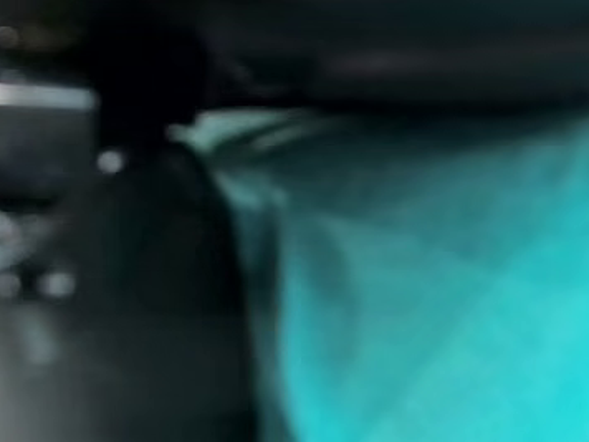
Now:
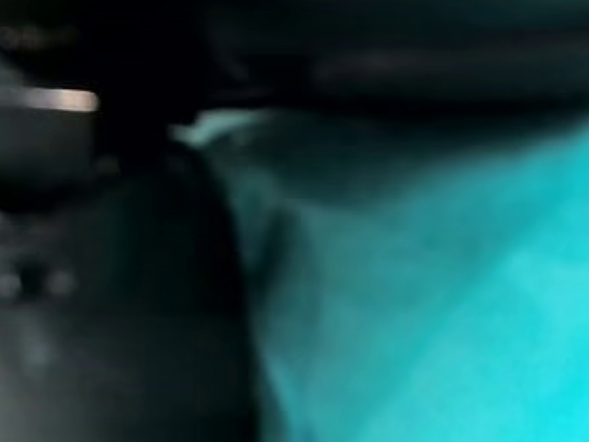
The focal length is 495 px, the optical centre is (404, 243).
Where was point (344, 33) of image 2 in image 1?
on the gripper
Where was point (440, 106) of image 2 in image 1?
on the gripper
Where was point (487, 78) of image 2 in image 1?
on the gripper
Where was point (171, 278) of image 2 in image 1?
on the gripper
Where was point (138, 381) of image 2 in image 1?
on the gripper
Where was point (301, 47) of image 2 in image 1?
on the gripper
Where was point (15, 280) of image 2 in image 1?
on the gripper
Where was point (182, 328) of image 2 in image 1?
on the gripper
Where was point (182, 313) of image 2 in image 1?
on the gripper
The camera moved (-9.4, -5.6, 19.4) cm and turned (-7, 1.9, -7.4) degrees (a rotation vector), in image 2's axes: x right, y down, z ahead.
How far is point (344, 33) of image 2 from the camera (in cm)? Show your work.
Match in image 1: it moves with the camera, so can't triangulate
Depth by eye ~ 6.5 cm
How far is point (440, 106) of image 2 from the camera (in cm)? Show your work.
Match in image 1: it moves with the camera, so can't triangulate
Depth by eye ~ 8.7 cm
